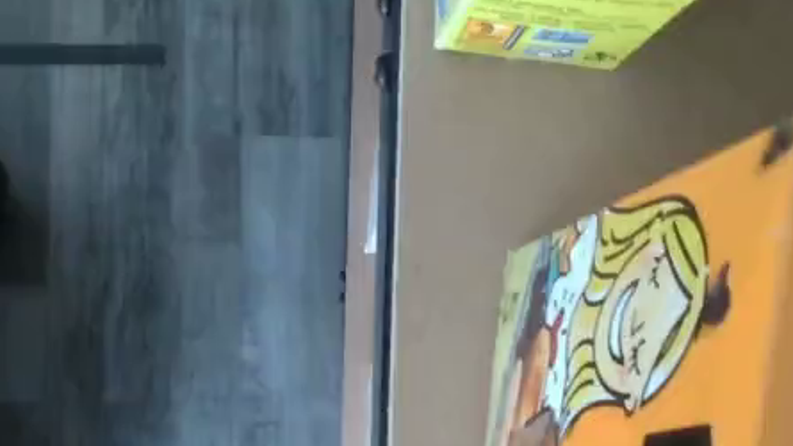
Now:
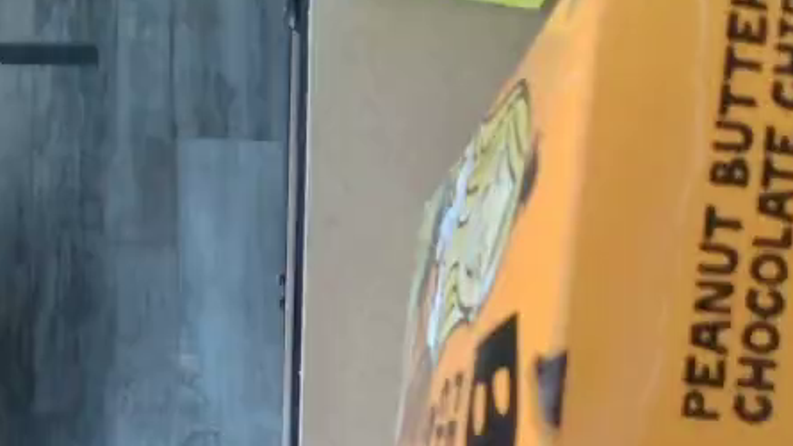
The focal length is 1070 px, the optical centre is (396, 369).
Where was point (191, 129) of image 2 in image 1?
[254, 127]
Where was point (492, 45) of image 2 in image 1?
[570, 105]
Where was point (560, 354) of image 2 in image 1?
moved
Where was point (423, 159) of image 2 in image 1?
[504, 213]
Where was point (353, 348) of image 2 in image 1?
[438, 388]
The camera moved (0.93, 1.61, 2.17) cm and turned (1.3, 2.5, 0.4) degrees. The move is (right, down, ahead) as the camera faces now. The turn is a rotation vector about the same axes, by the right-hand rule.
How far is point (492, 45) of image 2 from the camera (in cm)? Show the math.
In image 1: (570, 105)
Lens distortion: small
Corrected for the turn = (570, 105) rotated by (-1.3, -2.5, -0.4) degrees = (520, 131)
Shift in y = 131 - 45 = 86 px
Pixels from centre = 131 - 369 = -238 px
Depth = (focal length × move down - pixels from centre × move ahead) / shift = (1070 × 1.61 - (-238) × 2.17) / 86 = (1722.7 - (-516.46)) / 86 = 2239.16 / 86 = 26.0 cm
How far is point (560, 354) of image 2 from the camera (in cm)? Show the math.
In image 1: it moved, so can't triangulate
Depth by eye ≈ 11.1 cm
